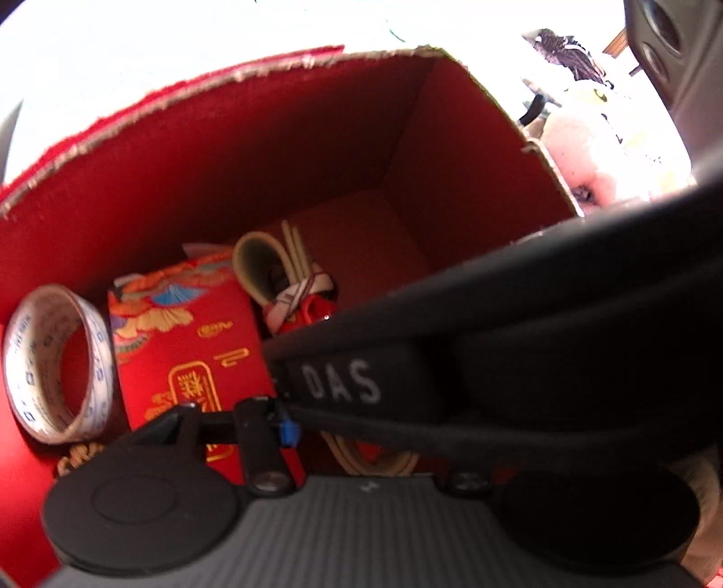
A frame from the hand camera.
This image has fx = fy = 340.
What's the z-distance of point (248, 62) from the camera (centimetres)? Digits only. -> 9.9
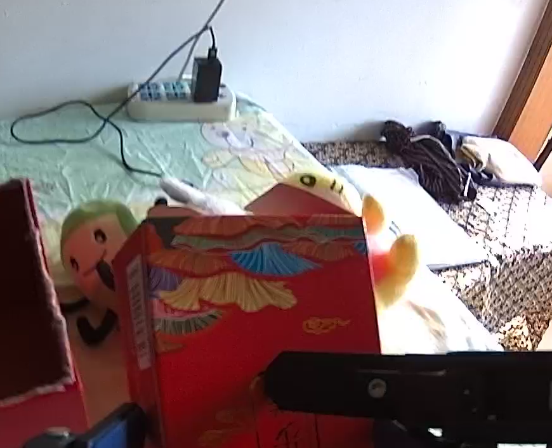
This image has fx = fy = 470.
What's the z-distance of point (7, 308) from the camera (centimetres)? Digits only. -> 36.0
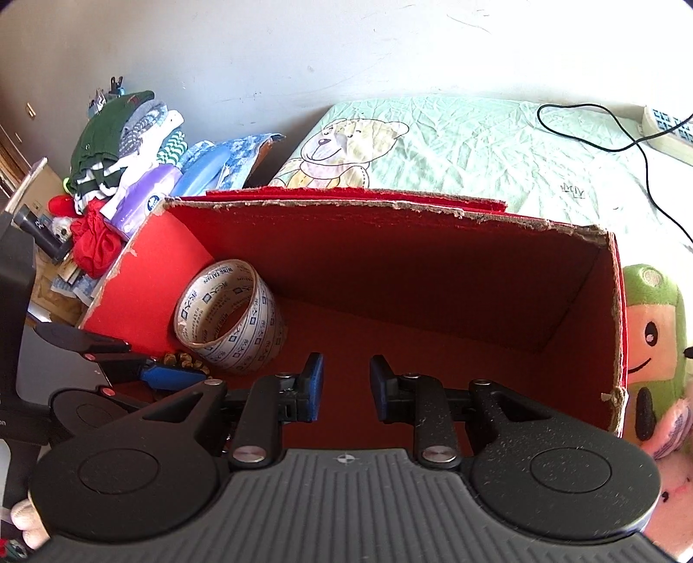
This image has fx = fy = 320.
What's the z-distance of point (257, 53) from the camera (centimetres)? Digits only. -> 47.8
